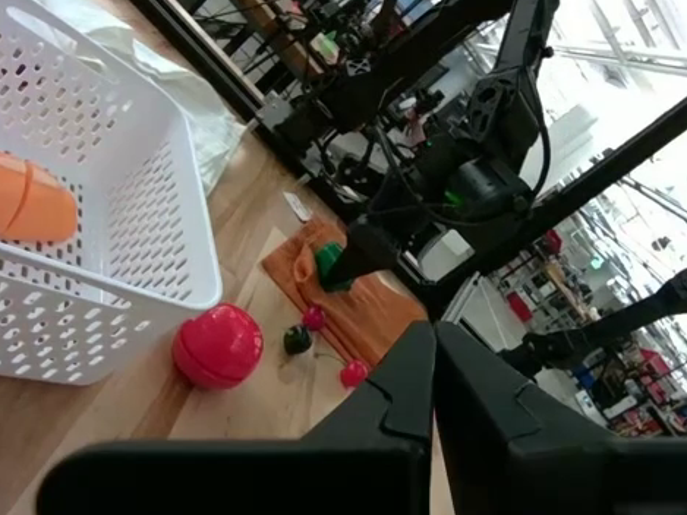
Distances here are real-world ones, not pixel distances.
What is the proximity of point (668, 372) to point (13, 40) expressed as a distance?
462.5 centimetres

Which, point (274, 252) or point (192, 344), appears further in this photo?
point (274, 252)

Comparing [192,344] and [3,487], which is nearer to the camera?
[3,487]

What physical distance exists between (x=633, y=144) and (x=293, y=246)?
1.729 ft

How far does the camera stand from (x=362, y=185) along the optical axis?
0.747 metres

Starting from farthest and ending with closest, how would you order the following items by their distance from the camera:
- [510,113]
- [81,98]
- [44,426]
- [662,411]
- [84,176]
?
[662,411] > [510,113] > [84,176] > [81,98] > [44,426]

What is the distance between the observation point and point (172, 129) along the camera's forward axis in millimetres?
342

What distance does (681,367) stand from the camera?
364.7cm

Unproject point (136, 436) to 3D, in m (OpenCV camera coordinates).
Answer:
(-0.107, 0.094, 0.260)

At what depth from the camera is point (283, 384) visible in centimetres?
38.1

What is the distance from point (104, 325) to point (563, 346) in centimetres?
82.5

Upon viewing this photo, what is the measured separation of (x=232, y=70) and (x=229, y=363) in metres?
0.591

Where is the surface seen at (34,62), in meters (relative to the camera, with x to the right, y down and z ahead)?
(-0.182, -0.116, 0.302)

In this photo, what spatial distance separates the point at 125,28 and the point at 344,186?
0.372 metres

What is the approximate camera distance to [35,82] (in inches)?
12.20

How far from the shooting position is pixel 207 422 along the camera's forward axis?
0.984ft

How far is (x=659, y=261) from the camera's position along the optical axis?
3758mm

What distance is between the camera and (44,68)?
0.306 meters

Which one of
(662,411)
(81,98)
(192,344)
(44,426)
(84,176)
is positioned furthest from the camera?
(662,411)

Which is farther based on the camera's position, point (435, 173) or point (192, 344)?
point (435, 173)

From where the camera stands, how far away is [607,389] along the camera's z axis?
3931 millimetres

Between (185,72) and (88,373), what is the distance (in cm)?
45.6

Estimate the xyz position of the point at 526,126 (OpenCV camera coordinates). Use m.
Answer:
(0.189, -0.136, 0.473)
